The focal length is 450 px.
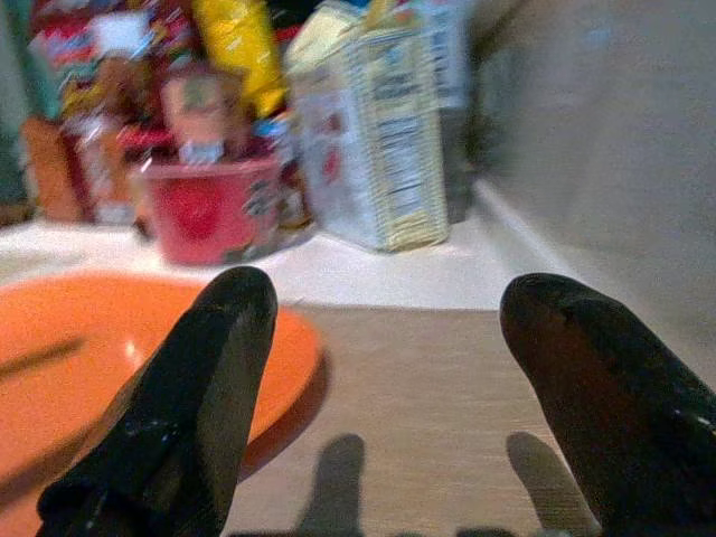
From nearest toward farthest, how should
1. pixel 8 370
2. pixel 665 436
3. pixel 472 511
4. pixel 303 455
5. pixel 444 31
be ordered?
pixel 665 436
pixel 472 511
pixel 303 455
pixel 8 370
pixel 444 31

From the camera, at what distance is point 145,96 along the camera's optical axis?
0.475 m

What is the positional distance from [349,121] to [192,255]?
0.168 m

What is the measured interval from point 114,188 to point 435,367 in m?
0.445

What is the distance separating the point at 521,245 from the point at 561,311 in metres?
0.251

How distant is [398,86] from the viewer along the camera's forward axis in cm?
35.9

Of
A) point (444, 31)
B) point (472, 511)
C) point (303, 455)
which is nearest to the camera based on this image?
point (472, 511)

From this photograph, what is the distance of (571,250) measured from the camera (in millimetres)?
234

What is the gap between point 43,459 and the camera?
0.515 ft

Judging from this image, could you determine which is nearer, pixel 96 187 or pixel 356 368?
pixel 356 368

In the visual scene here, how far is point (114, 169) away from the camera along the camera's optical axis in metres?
0.496

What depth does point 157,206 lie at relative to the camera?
1.192ft

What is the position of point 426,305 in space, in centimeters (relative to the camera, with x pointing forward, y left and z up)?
(28.5, -4.3, -2.7)

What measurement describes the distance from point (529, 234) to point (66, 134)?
0.497m

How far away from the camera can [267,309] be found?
0.321 ft

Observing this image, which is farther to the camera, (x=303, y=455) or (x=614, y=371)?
(x=303, y=455)

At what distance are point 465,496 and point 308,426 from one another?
6.5cm

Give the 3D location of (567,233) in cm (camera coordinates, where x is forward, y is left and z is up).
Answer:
(24.2, -11.3, 1.6)

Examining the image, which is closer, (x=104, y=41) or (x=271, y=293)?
(x=271, y=293)

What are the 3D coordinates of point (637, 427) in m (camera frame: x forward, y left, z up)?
(0.062, -0.038, -0.023)

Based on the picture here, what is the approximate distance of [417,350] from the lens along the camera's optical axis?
0.757 feet

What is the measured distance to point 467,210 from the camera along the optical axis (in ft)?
1.662

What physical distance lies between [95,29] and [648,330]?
1.831ft
